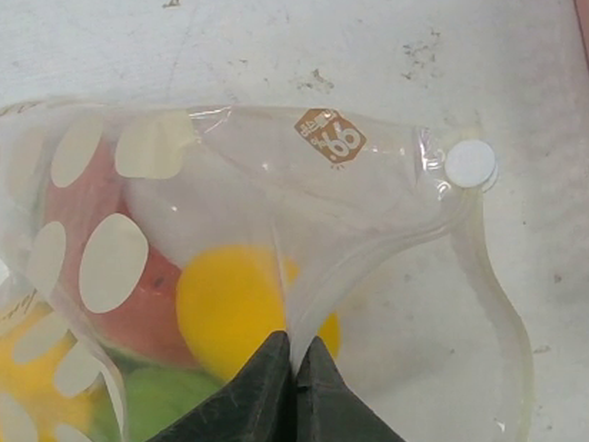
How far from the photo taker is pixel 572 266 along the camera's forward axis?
0.37 m

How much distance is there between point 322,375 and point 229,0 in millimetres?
317

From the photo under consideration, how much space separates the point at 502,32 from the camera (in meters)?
0.40

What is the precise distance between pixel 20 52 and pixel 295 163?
0.24m

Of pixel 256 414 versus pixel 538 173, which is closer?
pixel 256 414

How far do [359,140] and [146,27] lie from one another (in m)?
0.22

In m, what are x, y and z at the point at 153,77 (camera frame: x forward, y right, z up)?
(0.367, -0.080, 0.081)

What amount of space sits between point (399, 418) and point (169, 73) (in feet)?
0.78

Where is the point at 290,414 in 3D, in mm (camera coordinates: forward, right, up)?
(109, -1, -35)

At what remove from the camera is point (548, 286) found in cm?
36.7

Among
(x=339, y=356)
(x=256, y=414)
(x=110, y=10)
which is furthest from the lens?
(x=110, y=10)

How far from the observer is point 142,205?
0.643 ft

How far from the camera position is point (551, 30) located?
400 mm

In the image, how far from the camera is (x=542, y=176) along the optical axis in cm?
38.0

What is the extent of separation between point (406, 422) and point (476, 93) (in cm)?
20.4

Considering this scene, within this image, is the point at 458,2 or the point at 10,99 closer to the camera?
the point at 10,99

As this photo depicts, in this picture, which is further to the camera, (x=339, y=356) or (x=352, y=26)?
(x=352, y=26)

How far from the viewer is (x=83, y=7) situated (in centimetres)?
37.1

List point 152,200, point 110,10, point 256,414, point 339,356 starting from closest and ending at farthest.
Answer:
point 256,414
point 152,200
point 339,356
point 110,10

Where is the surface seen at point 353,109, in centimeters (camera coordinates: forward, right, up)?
(37.6, 3.6, 6.6)

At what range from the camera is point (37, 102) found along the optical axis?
35.1cm

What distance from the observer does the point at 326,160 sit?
198mm

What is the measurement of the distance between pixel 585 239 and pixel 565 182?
0.04 metres
